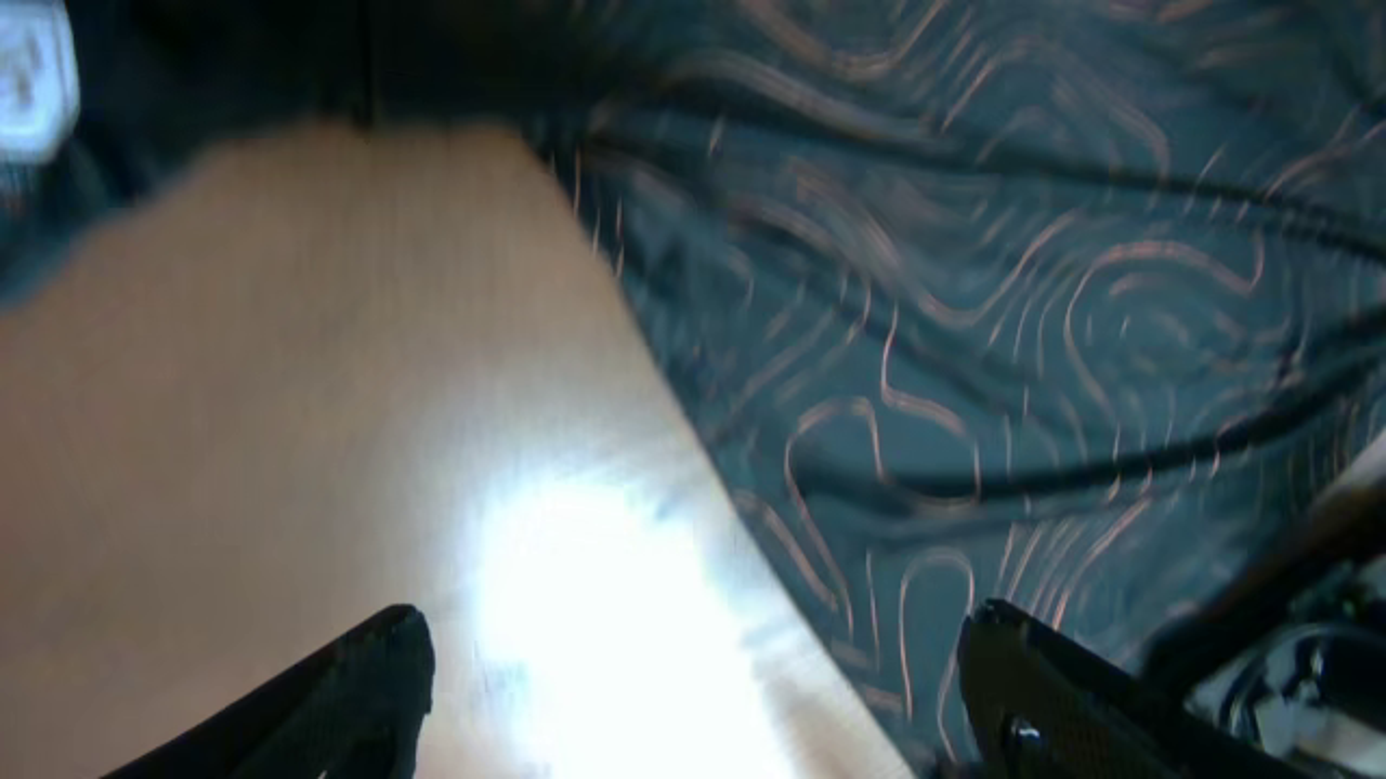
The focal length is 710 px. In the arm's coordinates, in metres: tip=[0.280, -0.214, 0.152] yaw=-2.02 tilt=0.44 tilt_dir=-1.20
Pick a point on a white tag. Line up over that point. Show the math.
White tag: pixel (40, 94)
Going straight down, the gripper lands at: (554, 424)
Offset right in the image ≈ -0.137 m
Offset up in the image ≈ 0.097 m
Image right, in the arm's axes = (cos(yaw), sin(yaw)) = (cos(-2.02), sin(-2.02)) = (-0.434, -0.901)
Image up, in the arm's axes = (-sin(yaw), cos(yaw)) = (0.901, -0.434)
Move = offset right × image right + offset up × image up = -0.137 × (-0.434, -0.901) + 0.097 × (0.901, -0.434) = (0.147, 0.081) m
Target = tip + move = (0.280, -0.214) + (0.147, 0.081) = (0.427, -0.133) m
Distance to move = √(0.147² + 0.081²) = 0.168 m
Lined up before the move (within 0.02 m)? 0.168 ≥ 0.02, so no
